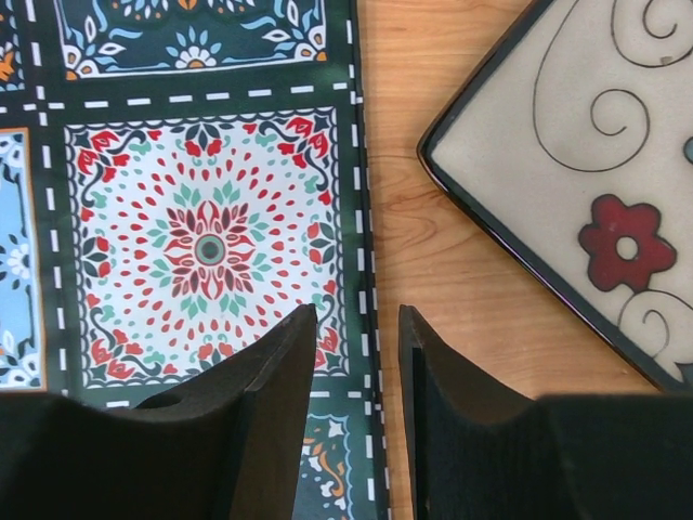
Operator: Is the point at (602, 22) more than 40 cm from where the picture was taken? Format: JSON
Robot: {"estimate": false}
